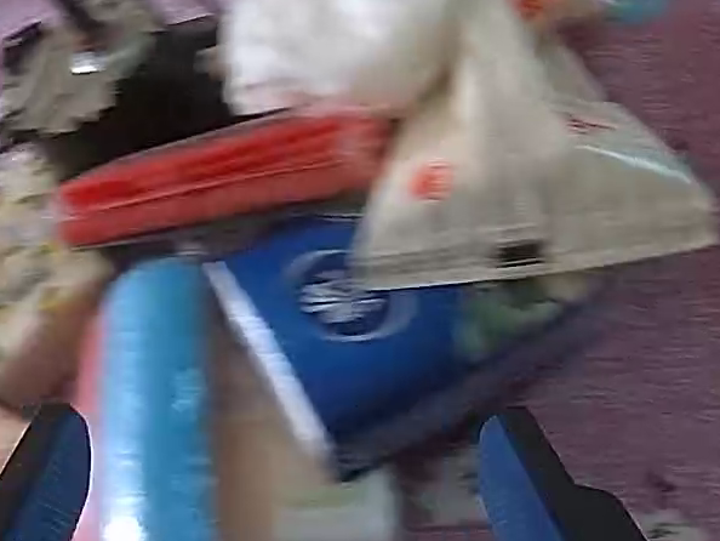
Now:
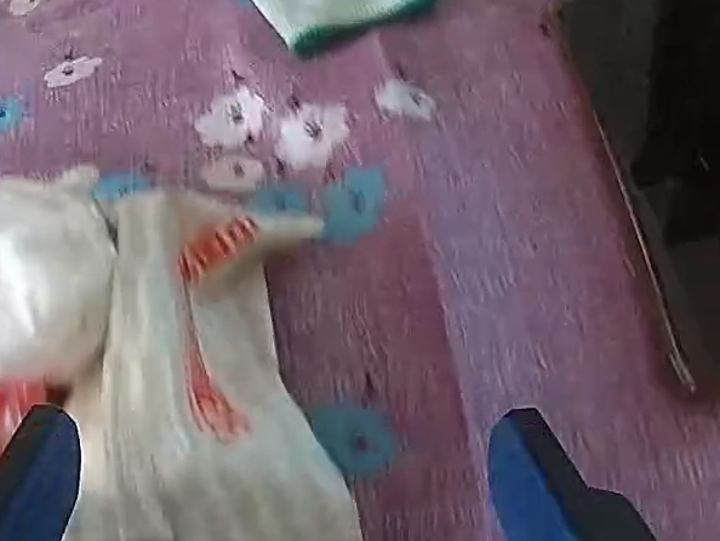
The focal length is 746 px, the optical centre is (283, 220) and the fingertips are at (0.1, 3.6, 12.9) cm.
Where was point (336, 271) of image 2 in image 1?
[632, 44]
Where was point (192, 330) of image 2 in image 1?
[539, 54]
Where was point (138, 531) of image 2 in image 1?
[505, 226]
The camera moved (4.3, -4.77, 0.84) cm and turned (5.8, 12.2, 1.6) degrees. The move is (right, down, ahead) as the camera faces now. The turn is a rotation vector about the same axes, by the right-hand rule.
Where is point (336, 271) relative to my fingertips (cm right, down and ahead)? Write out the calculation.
Same point in image 1: (632, 44)
Lens distortion: too large to triangulate
Estimated depth ≈ 21.5 cm
Right of the camera = (x − centre x) × depth / focal length = (336 − 283) × 21.5 / 746 = 1.5 cm
Down from the camera = (y − centre y) × depth / focal length = (271 − 220) × 21.5 / 746 = 1.5 cm
Offset = (right, down, depth) − fingertips = (1.5, 1.5, 21.5) − (0.1, 3.6, 12.9) = (1.4, -2.1, 8.6) cm
Between the fingers? no
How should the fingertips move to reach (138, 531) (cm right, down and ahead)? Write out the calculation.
Same point in image 1: (505, 226)
Lens distortion: too large to triangulate
Estimated depth ≈ 13.9 cm
Right of the camera ≈ -2.9 cm
Down from the camera ≈ 6.3 cm
Offset = (right, down, depth) − fingertips = (-2.9, 6.3, 13.9) − (0.1, 3.6, 12.9) = (-3.0, 2.7, 1.0) cm
Between the fingers? no
